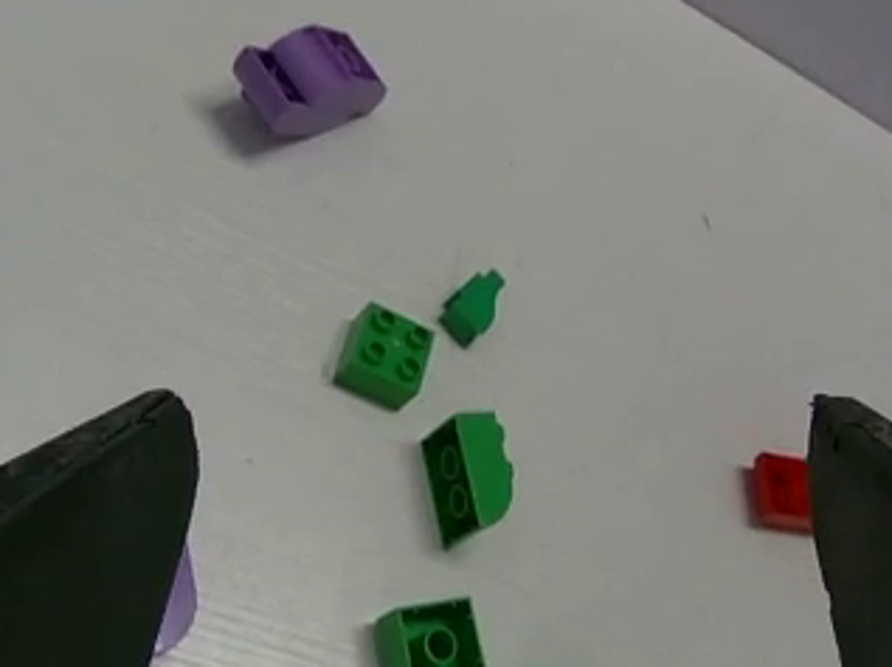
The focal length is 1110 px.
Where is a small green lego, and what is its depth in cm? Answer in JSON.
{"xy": [384, 356], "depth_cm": 44.8}
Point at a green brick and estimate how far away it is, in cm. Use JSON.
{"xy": [429, 648], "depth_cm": 41.7}
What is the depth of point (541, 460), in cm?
49.2
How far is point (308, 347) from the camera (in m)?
0.456
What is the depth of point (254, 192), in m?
0.475
